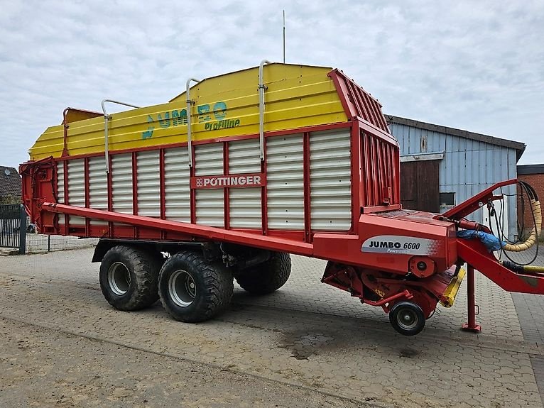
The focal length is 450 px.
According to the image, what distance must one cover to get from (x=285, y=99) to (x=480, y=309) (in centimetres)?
439

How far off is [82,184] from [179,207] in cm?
215

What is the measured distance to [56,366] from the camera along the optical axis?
456 cm

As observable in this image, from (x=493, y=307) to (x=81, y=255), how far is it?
39.3ft

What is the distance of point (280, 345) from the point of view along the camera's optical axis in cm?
522

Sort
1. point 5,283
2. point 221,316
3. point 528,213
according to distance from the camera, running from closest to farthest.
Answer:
point 221,316 → point 5,283 → point 528,213

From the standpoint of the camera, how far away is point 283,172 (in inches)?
215

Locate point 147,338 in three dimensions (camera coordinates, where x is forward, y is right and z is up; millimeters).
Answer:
(5458, -1520, -1644)

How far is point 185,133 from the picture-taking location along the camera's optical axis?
624 cm

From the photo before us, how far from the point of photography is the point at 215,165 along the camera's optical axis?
601 centimetres

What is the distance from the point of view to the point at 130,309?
6.66 metres

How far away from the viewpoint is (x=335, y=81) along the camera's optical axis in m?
5.05

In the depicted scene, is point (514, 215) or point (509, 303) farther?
point (514, 215)

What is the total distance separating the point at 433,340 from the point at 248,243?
249 centimetres

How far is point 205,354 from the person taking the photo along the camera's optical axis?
16.1 feet

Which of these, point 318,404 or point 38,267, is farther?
point 38,267

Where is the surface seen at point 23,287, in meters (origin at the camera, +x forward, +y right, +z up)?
(8.99, -5.01, -1.67)

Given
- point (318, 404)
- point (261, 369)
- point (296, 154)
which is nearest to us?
point (318, 404)

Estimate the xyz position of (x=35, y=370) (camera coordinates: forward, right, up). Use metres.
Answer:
(4.47, -2.36, -1.66)

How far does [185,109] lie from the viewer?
20.5 ft

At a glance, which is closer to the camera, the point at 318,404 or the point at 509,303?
the point at 318,404

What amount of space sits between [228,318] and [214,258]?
974 mm

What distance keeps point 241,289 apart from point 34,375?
14.5 ft
